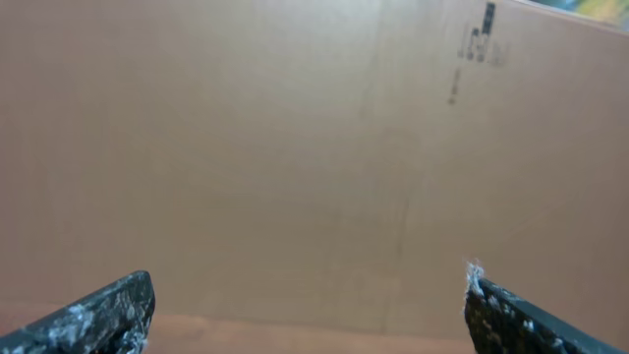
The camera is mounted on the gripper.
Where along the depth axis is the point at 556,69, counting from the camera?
Approx. 70.3 centimeters

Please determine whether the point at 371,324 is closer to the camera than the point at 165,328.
Nope

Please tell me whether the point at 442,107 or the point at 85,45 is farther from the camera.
The point at 442,107

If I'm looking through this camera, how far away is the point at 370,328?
Approx. 68.0 centimeters

